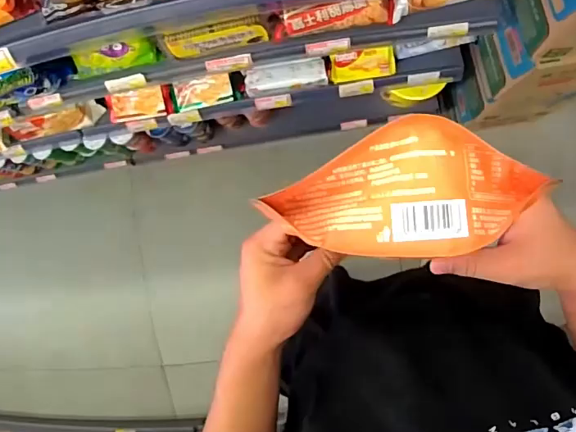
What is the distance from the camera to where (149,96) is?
1.002m

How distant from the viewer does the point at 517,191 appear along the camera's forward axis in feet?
0.899

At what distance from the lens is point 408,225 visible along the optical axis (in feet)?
0.849

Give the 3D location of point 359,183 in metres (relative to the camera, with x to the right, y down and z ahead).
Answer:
(0.039, -0.018, 0.275)

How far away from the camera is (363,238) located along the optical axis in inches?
10.53

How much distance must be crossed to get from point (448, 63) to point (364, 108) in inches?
13.14

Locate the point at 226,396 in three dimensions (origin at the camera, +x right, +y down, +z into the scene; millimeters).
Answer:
(-55, 162, 428)

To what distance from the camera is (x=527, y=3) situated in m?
0.685

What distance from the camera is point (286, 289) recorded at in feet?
1.378

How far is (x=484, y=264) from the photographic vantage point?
0.351 meters

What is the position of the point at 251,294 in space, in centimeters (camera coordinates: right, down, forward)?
(-3.1, 6.6, 42.1)

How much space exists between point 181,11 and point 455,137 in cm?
54.7

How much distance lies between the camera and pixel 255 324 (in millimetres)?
421

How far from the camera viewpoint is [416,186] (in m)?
0.258
